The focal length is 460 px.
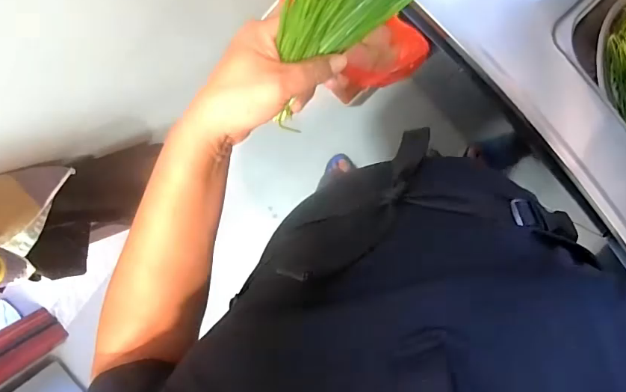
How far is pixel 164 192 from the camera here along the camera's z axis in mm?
357

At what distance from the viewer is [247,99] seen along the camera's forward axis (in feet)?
1.13

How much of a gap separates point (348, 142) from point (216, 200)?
3.322ft

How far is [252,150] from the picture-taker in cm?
152.5

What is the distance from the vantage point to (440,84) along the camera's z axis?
122.4cm

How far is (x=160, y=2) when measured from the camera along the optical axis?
653mm

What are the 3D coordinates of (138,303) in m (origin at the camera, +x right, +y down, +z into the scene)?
(-0.147, 0.088, 0.356)

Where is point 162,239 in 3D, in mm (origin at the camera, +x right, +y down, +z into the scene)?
(-122, 35, 356)

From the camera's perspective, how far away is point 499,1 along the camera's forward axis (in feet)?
1.77

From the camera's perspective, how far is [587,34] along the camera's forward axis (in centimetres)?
62.1

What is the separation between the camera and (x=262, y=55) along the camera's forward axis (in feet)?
1.13

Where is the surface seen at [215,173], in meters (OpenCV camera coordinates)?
(-0.082, -0.019, 0.379)

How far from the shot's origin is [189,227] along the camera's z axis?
36.5 centimetres
